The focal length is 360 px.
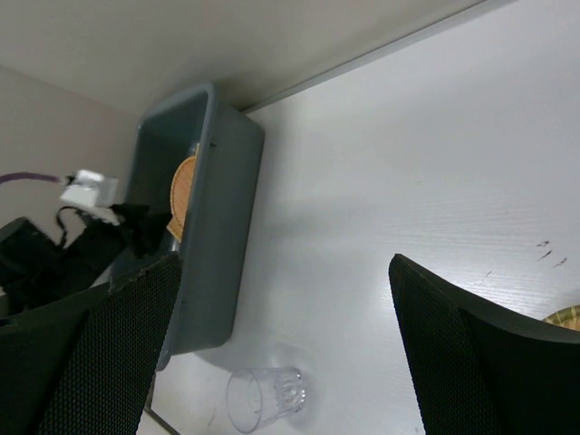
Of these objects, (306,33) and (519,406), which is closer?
(519,406)

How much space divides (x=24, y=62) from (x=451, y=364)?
0.952 meters

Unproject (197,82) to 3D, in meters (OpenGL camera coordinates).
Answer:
(-0.211, 0.278, -0.741)

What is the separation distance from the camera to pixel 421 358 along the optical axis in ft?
0.357

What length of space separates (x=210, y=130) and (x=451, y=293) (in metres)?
0.560

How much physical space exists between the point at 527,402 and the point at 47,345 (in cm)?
9.1

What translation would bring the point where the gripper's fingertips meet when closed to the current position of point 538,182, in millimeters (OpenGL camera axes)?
(252, 52, -210)

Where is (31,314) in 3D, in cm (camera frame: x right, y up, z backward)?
(-6.4, -2.4, -8.4)

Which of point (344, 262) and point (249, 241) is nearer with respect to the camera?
point (344, 262)

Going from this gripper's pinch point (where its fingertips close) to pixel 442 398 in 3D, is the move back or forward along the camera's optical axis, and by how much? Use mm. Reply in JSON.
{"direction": "back", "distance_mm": 56}

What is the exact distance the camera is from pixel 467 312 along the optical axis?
0.084 meters

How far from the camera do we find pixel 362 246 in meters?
0.501

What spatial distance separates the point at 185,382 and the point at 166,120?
57.8 cm

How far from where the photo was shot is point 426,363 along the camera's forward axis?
10.4cm

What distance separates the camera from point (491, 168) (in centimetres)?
39.5

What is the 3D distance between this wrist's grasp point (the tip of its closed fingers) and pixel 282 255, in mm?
471

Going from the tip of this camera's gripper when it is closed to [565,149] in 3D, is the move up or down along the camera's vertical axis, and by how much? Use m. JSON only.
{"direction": "up", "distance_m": 0.084}

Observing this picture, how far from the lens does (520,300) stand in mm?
350

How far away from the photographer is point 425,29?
499 mm

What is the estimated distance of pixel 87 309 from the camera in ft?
0.282

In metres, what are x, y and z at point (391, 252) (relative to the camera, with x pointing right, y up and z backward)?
(0.122, -0.049, -0.466)

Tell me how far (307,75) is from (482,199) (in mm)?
423

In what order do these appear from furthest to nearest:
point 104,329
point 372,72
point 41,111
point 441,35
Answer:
point 41,111
point 372,72
point 441,35
point 104,329

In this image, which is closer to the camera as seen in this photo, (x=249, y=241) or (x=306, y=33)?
(x=306, y=33)

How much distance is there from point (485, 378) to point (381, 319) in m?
0.405

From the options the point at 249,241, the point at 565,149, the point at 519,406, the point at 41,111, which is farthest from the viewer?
the point at 41,111

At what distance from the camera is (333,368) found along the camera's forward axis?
1.627 ft
